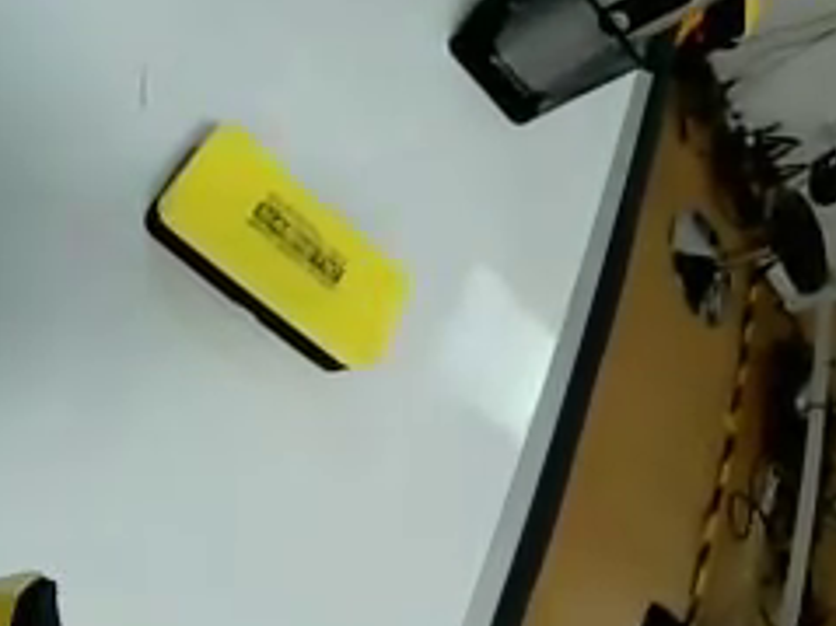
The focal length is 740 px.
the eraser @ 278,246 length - 11.6 centimetres
